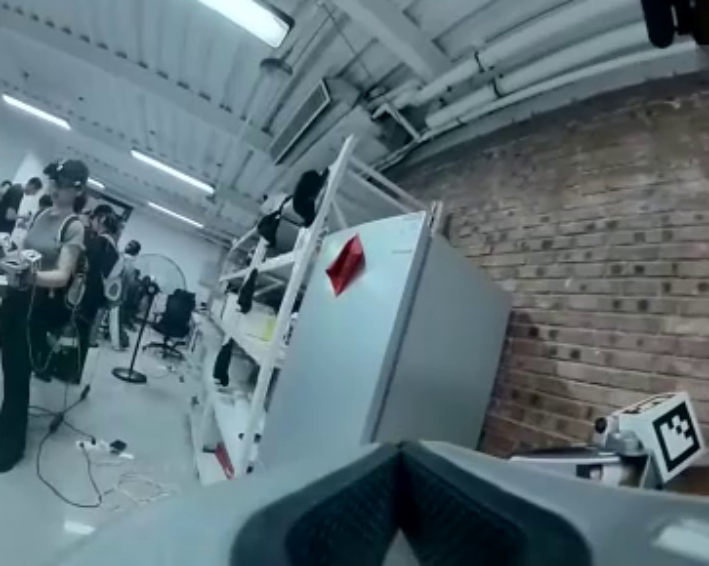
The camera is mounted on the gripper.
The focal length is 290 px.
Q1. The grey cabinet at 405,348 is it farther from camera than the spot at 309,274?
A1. No

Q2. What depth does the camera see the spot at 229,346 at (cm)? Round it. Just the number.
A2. 161

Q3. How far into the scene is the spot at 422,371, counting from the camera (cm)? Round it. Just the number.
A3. 70

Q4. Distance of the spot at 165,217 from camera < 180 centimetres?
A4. No

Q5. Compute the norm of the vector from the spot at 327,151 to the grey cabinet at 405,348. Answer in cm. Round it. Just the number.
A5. 212

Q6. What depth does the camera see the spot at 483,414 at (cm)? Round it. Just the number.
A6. 88

